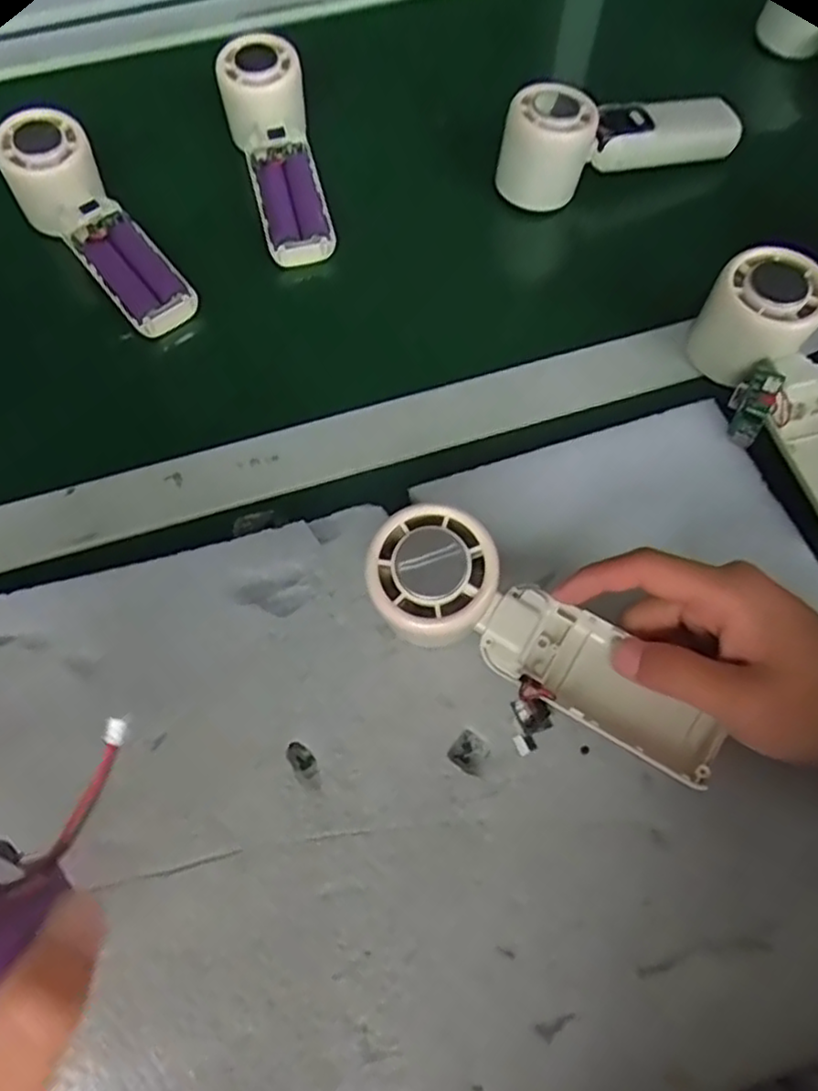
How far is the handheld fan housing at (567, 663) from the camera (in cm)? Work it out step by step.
Opposite edges: (368, 548), (726, 734)
Actual size ≈ 17.1 cm
Size in pixels = √((726 - 368)² + (734 - 548)²) = 403 px
Focal length ≈ 710 px
Distance = focal length · actual size / size in pixels = 710 · 17.1 / 403 = 30.1 cm
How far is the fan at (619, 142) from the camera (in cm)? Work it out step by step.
Opposite edges: (504, 124), (736, 147)
Actual size ≈ 15.7 cm
Size in pixels = √((736 - 504)² + (147 - 124)²) = 233 px
Distance = focal length · actual size / size in pixels = 710 · 15.7 / 233 = 47.8 cm
